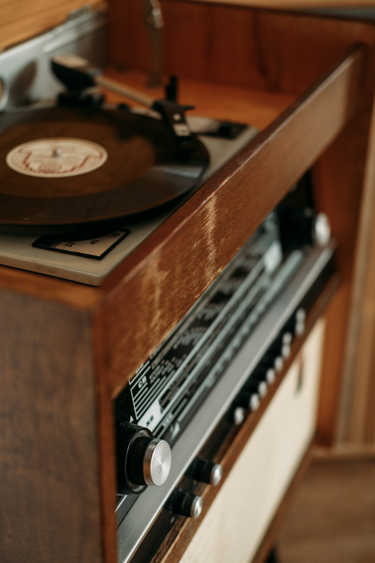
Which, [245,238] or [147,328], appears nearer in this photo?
[147,328]

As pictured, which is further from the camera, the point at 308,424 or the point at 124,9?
the point at 308,424

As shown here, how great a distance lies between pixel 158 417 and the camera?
0.74m

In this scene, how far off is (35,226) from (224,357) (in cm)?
39

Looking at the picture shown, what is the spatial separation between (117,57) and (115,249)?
2.53 feet

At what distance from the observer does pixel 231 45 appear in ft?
3.87

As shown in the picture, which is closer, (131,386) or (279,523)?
(131,386)

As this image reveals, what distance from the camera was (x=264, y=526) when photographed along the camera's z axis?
1.24 m

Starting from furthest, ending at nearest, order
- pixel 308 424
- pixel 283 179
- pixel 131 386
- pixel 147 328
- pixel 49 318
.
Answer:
pixel 308 424 > pixel 283 179 > pixel 131 386 > pixel 147 328 > pixel 49 318

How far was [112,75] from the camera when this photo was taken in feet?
4.05

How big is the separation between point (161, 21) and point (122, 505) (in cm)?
80

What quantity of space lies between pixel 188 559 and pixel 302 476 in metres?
0.75

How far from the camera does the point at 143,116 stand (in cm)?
91

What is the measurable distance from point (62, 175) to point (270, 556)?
102cm

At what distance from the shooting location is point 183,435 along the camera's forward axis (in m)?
0.79

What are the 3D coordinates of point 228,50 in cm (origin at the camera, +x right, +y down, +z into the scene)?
(8, -44, 119)

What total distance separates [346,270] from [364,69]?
44cm

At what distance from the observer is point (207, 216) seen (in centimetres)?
60

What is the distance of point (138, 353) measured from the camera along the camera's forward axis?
1.72 feet

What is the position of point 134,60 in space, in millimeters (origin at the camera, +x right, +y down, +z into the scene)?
(-106, -446, 1263)

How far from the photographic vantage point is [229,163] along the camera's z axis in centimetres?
67

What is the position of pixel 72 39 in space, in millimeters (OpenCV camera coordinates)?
(-210, -442, 1145)

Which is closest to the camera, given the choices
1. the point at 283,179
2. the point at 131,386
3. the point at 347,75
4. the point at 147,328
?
the point at 147,328
